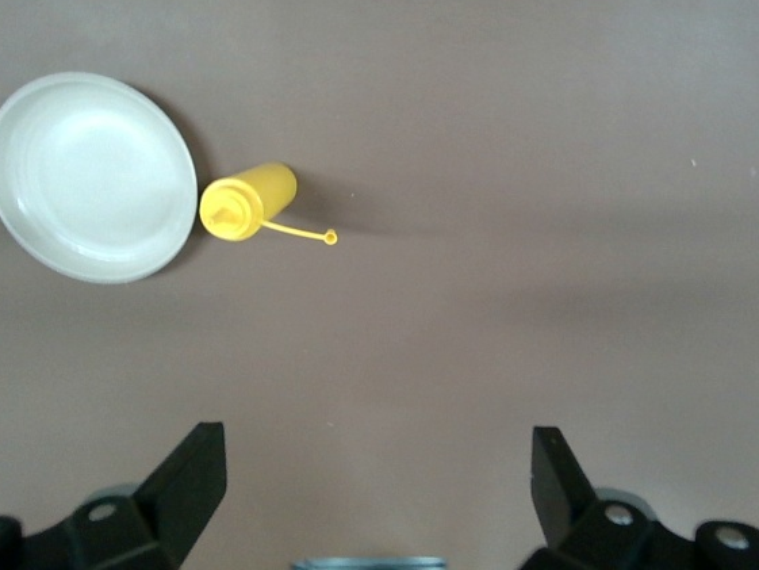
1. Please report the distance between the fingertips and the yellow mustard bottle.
about 27.2 centimetres
